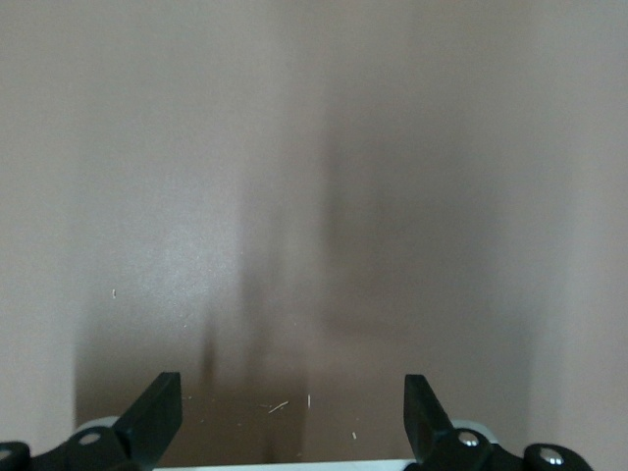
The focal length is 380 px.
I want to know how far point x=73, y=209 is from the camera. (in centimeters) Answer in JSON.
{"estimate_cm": 27.1}

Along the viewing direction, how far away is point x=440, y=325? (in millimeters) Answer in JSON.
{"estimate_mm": 307}

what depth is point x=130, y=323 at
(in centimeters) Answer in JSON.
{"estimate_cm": 28.0}

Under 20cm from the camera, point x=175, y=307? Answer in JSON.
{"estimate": false}

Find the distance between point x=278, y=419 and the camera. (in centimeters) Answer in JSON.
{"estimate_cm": 29.5}

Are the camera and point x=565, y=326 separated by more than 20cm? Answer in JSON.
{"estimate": true}

